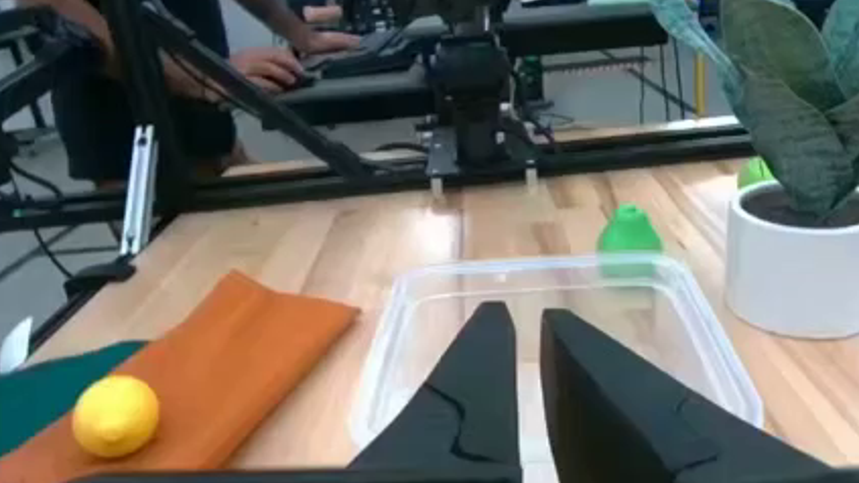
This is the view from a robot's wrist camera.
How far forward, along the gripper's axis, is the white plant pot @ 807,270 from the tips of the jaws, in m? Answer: 0.26 m
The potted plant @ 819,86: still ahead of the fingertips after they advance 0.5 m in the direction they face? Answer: no
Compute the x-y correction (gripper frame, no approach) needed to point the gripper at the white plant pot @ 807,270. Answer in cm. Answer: right 20 cm; down 11 cm
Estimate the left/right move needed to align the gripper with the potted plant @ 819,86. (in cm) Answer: right 19 cm
